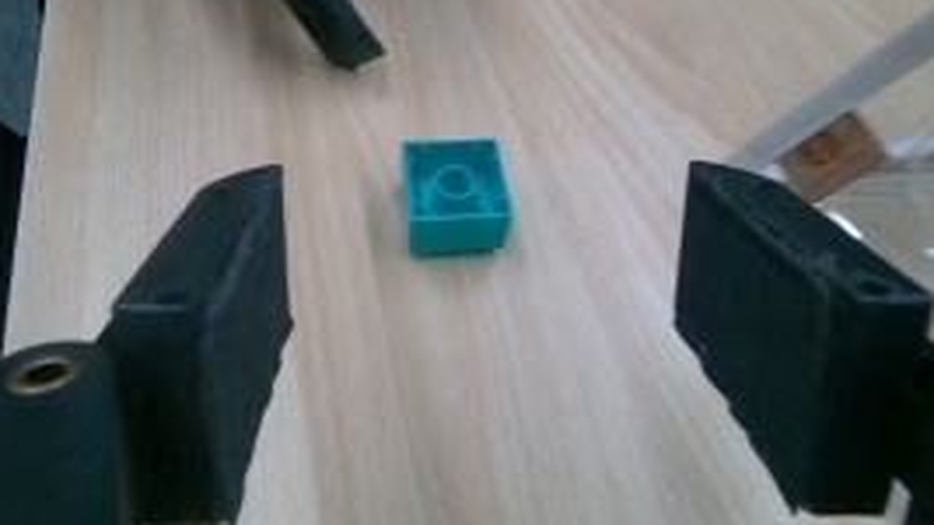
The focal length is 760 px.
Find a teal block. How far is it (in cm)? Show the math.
Location: (456, 194)
Endpoints: (453, 141), (462, 249)
Span in pixels = sqrt((462 - 453)**2 + (249 - 141)**2) = 108 px
Actual span ~ 3.5 cm
Distance from the camera = focal length * actual span / span in pixels = 760 * 3.5 / 108 = 24.6 cm
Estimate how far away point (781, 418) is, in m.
0.079
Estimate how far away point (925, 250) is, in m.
0.261
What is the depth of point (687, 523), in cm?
20.1
